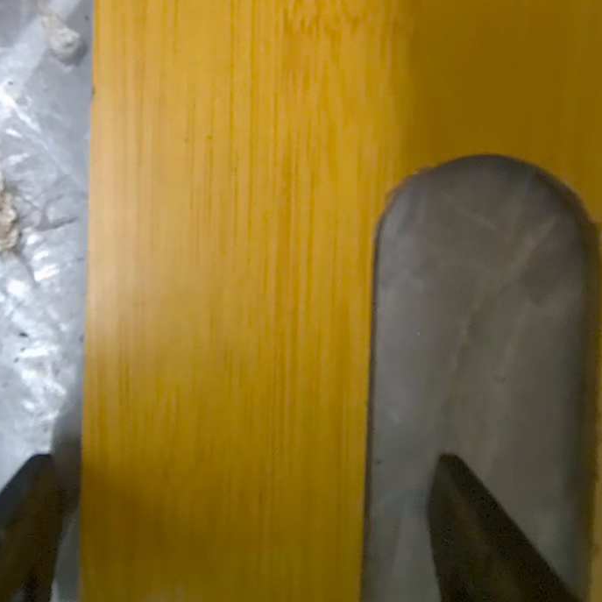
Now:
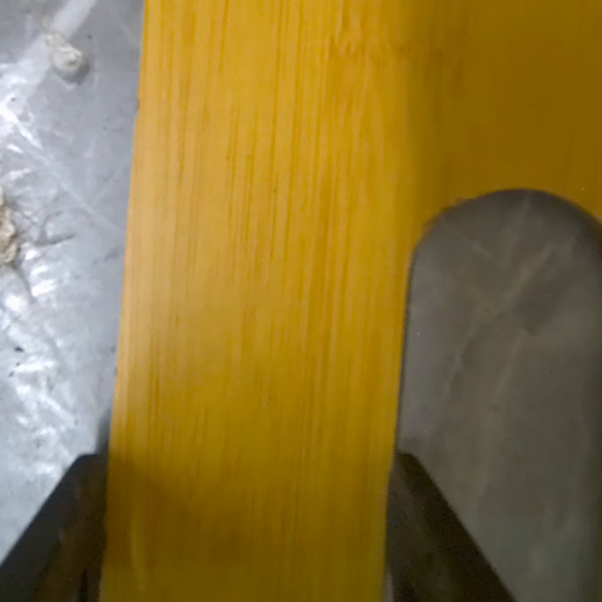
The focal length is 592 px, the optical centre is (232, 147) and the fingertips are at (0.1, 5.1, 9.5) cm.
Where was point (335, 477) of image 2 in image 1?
[309, 453]
